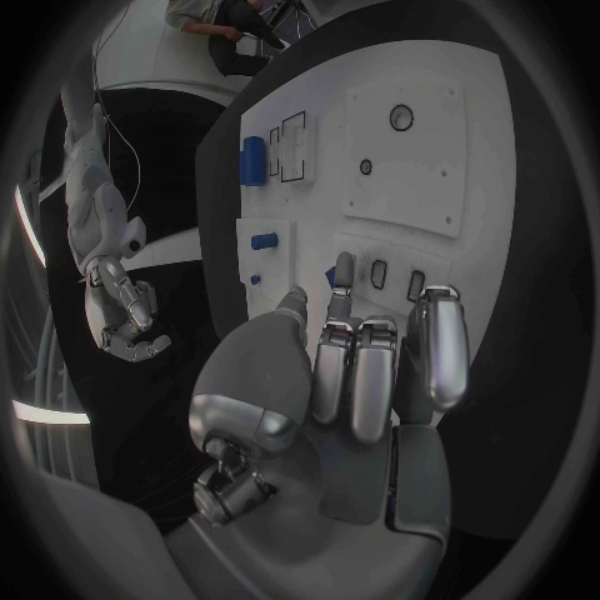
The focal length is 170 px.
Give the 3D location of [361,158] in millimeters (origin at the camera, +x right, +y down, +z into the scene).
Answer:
(57, -111, 136)

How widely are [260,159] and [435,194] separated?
231 millimetres

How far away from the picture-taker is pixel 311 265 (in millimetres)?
222

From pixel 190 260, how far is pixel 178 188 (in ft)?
1.62

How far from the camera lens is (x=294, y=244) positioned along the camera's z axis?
23.0cm

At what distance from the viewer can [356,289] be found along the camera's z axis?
0.18m

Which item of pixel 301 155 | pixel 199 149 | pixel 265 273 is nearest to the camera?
pixel 301 155

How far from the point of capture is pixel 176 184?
39.69 inches

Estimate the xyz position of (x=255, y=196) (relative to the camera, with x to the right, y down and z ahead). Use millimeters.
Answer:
(-81, -145, 266)

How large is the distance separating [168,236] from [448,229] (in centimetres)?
151.7

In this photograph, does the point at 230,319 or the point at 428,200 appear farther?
the point at 230,319

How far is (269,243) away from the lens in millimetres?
226

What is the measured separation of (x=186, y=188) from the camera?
1.08 meters

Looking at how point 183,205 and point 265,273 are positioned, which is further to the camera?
point 183,205

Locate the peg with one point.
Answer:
(330, 276)

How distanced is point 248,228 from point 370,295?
22.4cm

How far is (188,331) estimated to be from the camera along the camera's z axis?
1.21 meters

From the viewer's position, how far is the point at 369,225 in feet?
0.52
